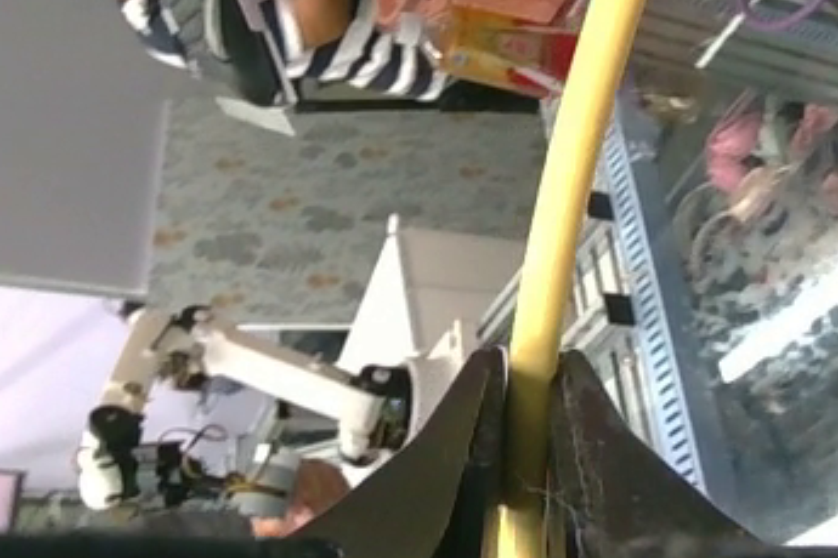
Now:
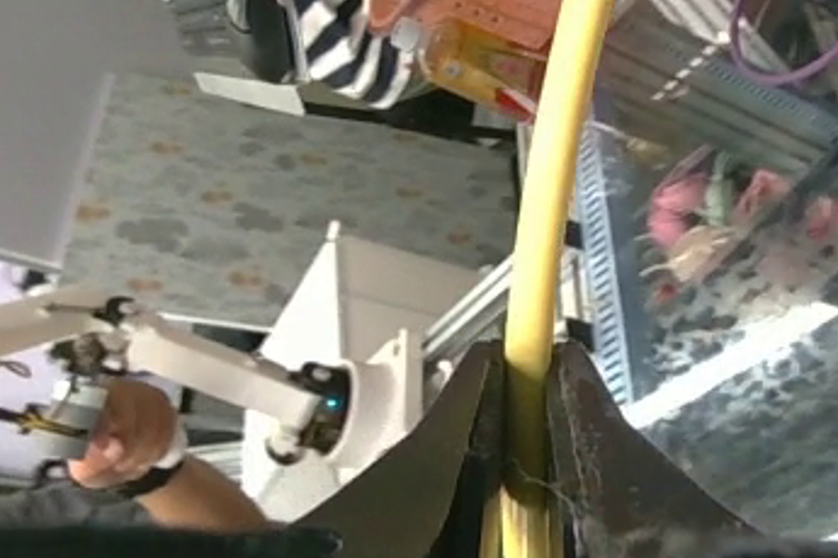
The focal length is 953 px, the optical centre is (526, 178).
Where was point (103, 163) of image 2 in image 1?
[172, 188]
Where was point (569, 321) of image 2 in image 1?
[608, 297]
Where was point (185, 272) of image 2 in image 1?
[264, 282]
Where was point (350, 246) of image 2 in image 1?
[412, 237]
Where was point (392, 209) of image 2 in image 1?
[457, 191]
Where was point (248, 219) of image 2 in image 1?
[318, 221]
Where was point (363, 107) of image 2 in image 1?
[405, 98]
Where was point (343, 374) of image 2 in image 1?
[403, 373]
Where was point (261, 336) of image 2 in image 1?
[344, 333]
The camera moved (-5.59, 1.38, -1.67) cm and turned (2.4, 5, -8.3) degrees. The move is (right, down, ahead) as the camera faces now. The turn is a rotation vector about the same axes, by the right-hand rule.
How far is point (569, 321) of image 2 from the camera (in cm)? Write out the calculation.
Same point in image 1: (608, 297)
Lens distortion: small
With the camera's turn undone = (608, 297) rotated by (-2.4, -5, 8.3) degrees = (504, 342)
Disparity in x = 504 - 569 = -65 px
Pixels from centre = 504 - 526 = -22 px
Depth = (focal length × move right - pixels from centre × move ahead) / disparity = (953 × (-5.59) - (-22) × (-1.67)) / (-65) = (-5327.27 - 36.74) / (-65) = -5364.01 / (-65) = 82.5 cm
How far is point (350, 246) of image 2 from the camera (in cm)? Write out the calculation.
Same point in image 1: (412, 237)
Lens distortion: small
With the camera's turn undone = (412, 237) rotated by (-2.4, -5, 8.3) degrees = (316, 255)
Disparity in x = 316 - 350 = -34 px
Pixels from centre = 316 - 526 = -210 px
Depth = (focal length × move right - pixels from centre × move ahead) / disparity = (953 × (-5.59) - (-210) × (-1.67)) / (-34) = (-5327.27 - 350.7) / (-34) = -5677.97 / (-34) = 167.0 cm
